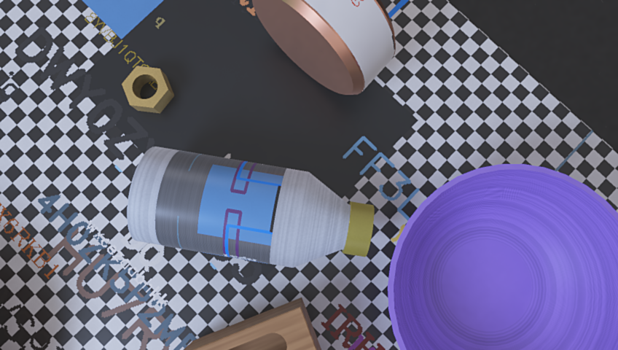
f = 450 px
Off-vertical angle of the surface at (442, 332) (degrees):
51°
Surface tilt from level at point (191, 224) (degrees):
28°
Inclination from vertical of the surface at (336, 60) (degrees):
0°
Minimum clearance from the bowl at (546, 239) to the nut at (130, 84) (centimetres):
17 cm
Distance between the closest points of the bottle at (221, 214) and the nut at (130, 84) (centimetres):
3 cm
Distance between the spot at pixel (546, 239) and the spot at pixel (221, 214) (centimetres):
19 cm
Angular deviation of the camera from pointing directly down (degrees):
7°
